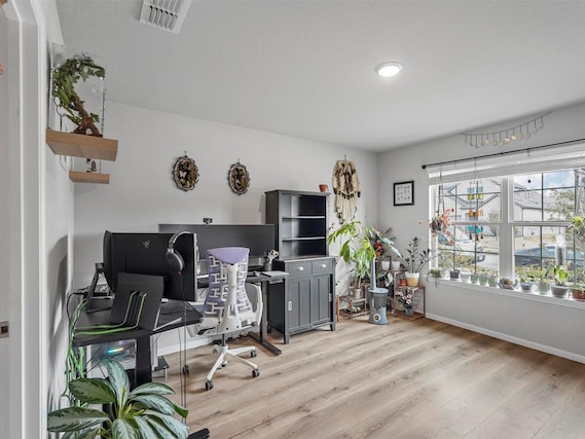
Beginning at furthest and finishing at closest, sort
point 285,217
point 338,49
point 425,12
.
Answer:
point 285,217 > point 338,49 > point 425,12

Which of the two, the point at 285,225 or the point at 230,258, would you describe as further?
the point at 285,225

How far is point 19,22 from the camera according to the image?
3.41ft

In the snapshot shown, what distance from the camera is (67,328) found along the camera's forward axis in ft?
6.20

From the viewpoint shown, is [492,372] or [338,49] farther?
[492,372]

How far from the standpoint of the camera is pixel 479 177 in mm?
3613

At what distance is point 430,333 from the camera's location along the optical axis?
140 inches

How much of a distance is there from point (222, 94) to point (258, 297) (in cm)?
183

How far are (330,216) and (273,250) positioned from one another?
1156mm

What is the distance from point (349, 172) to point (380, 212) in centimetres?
88

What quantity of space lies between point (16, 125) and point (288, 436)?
2.04 m

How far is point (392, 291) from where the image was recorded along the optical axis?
14.9ft

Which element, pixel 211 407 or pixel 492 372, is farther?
pixel 492 372

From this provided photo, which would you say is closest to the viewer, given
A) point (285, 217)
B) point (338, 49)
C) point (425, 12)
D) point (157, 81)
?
point (425, 12)

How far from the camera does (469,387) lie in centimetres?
239

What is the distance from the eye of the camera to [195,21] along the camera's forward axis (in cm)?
175

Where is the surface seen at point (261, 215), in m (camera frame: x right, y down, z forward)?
(-0.37, -0.05, 3.80)

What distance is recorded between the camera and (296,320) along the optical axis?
349 cm

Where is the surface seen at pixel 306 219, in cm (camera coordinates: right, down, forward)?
(20, 0, 411)

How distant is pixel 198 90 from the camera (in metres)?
2.66

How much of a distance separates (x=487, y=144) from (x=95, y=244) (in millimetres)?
4241

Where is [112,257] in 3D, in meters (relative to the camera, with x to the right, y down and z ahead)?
(-0.95, 0.20, 1.68)

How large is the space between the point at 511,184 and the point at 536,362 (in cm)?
185
